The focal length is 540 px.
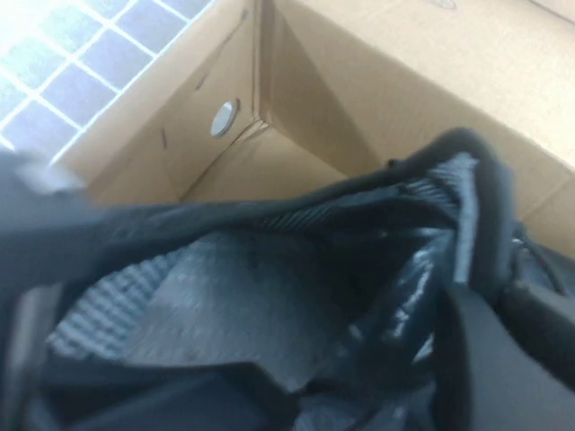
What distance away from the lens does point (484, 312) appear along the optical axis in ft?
0.330

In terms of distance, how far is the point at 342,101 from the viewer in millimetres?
316

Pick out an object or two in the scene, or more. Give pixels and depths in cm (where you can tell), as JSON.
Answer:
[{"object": "box wall", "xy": [359, 81], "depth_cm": 29.2}, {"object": "shoe", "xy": [243, 297]}]

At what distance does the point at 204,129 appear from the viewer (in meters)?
0.333

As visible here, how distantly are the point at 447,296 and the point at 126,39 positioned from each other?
37.3 centimetres

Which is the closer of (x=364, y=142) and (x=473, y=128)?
(x=473, y=128)

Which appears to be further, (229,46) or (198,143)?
(198,143)

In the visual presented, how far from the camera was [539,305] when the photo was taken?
10.5cm

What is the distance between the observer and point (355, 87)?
0.299m

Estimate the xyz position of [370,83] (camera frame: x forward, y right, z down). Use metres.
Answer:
(0.288, 0.048, -0.073)

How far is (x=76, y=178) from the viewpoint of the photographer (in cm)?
25.2

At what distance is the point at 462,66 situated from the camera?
0.894 ft

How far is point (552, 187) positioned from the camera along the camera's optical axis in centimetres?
26.1

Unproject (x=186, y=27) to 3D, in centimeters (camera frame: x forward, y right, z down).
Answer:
(27.1, -4.7, -9.7)

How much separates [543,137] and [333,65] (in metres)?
0.113

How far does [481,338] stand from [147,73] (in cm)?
21.8

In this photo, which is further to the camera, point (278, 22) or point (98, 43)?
point (98, 43)

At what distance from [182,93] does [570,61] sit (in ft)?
0.732
